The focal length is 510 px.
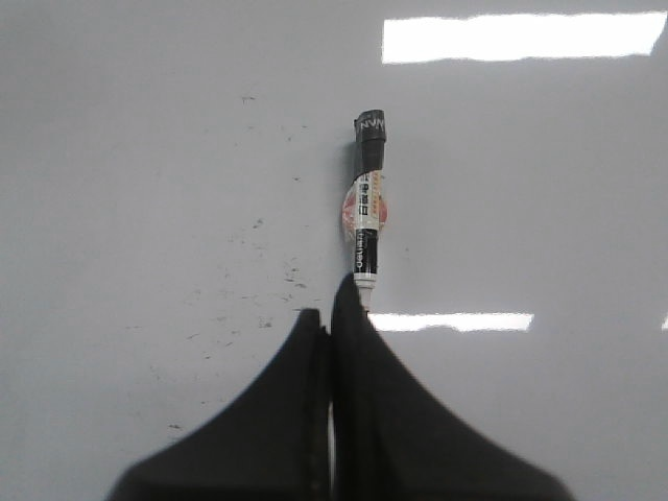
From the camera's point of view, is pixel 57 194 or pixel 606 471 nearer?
pixel 606 471

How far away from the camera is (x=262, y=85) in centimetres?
36.6

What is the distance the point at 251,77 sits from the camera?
0.367 m

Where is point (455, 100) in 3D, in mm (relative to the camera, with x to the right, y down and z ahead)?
(86, -90, 366)

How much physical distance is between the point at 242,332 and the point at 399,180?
5.71 inches

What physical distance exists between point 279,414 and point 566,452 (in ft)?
0.985

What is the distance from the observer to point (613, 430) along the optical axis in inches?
12.44

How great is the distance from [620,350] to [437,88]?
0.694 ft

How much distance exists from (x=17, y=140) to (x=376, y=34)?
0.261 m

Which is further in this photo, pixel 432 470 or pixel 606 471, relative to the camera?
pixel 606 471

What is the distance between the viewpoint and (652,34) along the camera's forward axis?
15.05 inches

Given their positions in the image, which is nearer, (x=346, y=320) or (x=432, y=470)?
(x=432, y=470)

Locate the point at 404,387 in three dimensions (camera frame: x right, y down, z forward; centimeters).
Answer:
(1.2, 2.7, 8.5)

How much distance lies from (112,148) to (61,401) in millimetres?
164

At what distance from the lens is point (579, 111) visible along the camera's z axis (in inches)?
14.41

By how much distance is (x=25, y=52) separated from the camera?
0.369 m

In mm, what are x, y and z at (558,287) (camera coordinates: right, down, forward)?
(146, 39, 336)

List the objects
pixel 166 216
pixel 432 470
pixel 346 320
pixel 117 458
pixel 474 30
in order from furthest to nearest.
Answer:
pixel 474 30
pixel 166 216
pixel 117 458
pixel 346 320
pixel 432 470

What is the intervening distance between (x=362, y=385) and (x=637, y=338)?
31.1cm

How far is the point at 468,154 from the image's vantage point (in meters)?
0.356

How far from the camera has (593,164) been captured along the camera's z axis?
357 millimetres

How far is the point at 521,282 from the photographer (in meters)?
0.336

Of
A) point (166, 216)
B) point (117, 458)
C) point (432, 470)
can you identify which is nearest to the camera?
point (432, 470)
